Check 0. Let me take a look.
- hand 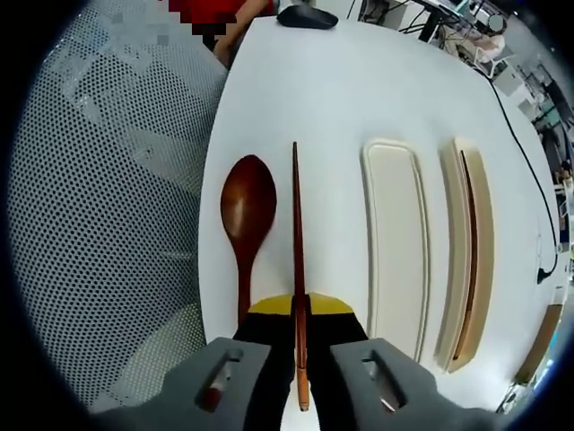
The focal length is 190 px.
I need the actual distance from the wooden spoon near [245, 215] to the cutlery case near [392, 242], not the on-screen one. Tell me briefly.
That's roughly 4.4 inches.
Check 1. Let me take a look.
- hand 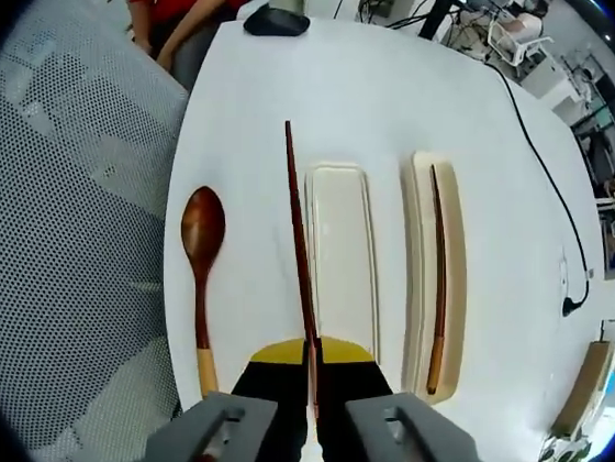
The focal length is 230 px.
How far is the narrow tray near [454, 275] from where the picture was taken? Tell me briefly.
7.3 inches.
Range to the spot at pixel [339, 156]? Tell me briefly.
Approximately 8.4 inches.
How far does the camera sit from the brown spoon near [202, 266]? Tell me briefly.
Depth: 6.9 inches.
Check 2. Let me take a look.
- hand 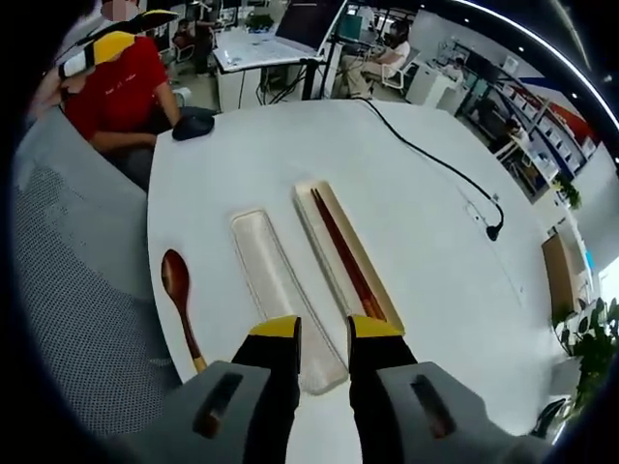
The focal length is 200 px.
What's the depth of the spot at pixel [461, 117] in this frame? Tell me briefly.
Depth: 132.3 inches.
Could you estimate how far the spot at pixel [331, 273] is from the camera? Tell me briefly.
It's about 9.6 inches away.
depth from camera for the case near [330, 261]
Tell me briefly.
10.0 inches.
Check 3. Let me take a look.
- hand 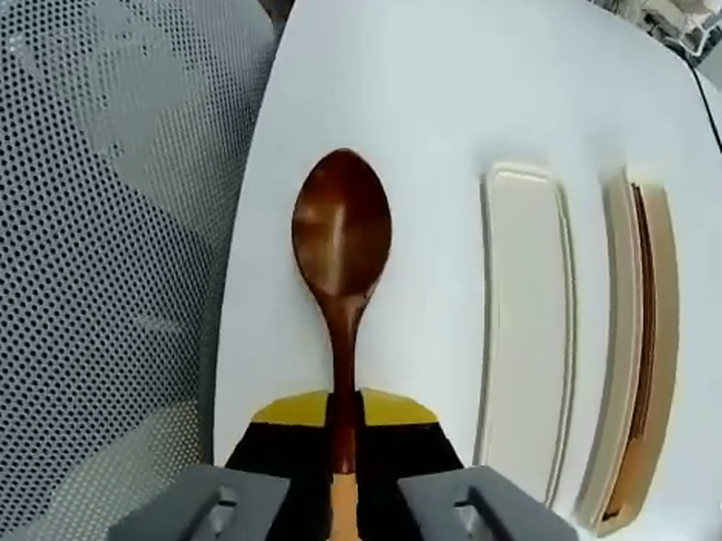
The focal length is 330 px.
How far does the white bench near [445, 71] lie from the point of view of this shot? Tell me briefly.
It's roughly 7.4 inches from the lens.
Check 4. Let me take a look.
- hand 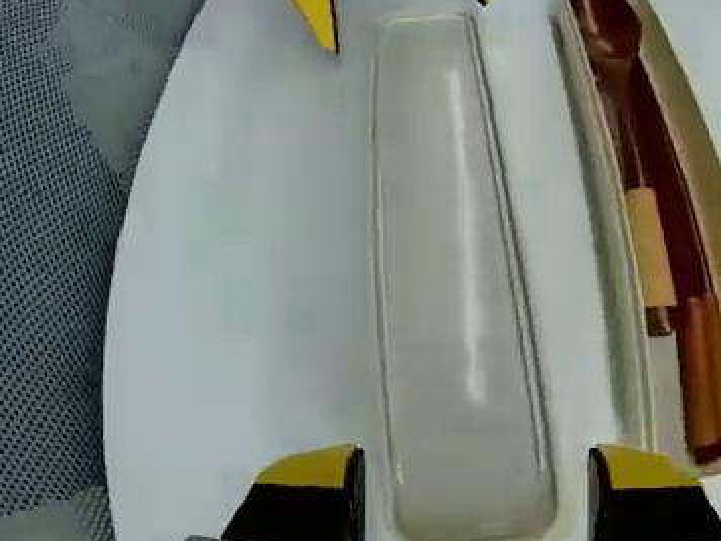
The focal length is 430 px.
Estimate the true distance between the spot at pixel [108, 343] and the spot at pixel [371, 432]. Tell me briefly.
My estimate is 5.1 inches.
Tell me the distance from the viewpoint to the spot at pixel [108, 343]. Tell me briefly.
The depth is 6.8 inches.
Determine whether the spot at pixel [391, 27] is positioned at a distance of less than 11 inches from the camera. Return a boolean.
true
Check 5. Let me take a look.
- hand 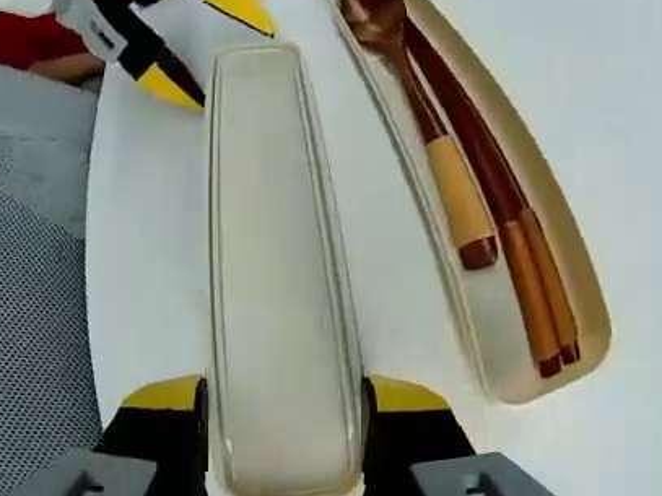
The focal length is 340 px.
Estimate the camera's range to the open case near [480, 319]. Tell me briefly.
Somewhere near 4.8 inches.
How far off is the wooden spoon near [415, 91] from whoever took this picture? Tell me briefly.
Approximately 5.8 inches.
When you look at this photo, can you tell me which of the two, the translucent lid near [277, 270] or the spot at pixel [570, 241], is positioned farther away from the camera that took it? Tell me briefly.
The translucent lid near [277, 270] is the more distant one.
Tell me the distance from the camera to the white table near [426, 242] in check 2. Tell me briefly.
It's roughly 11.9 inches from the lens.
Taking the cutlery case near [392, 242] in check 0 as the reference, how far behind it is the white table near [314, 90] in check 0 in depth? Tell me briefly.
1.2 inches farther.
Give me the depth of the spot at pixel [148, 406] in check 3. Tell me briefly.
5.0 inches or so.
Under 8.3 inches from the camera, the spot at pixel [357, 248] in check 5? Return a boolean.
true
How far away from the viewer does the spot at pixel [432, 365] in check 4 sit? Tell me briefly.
Maybe 5.5 inches.
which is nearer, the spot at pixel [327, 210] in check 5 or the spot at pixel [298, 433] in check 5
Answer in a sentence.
The closer one is the spot at pixel [298, 433] in check 5.
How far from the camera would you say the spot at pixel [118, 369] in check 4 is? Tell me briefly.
Approximately 6.6 inches.
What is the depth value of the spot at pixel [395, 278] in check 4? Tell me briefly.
About 6.1 inches.
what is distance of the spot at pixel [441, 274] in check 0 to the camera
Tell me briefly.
Its depth is about 5.0 inches.
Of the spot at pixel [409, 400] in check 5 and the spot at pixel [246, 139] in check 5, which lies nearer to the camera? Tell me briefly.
Pretty sure it's the spot at pixel [409, 400] in check 5.
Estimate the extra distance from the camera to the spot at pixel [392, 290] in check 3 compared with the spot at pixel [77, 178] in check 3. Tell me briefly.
2.7 inches, approximately.
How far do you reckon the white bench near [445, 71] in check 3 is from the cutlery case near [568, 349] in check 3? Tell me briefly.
It's about 7.5 inches.
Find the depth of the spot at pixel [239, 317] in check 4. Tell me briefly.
It's 6.4 inches away.
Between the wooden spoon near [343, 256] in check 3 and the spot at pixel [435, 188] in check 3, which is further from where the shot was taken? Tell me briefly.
The spot at pixel [435, 188] in check 3.
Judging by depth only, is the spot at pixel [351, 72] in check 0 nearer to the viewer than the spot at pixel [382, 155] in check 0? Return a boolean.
false
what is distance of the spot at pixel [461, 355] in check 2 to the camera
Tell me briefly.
8.1 inches or so.
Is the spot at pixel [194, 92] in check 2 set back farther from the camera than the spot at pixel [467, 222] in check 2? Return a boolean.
true
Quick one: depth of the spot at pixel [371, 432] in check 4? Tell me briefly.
Somewhere near 5.4 inches.
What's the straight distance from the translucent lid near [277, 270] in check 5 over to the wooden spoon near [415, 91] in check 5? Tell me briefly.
Straight line: 4.1 inches.
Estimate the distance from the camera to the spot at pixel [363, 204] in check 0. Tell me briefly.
It's about 5.5 inches away.
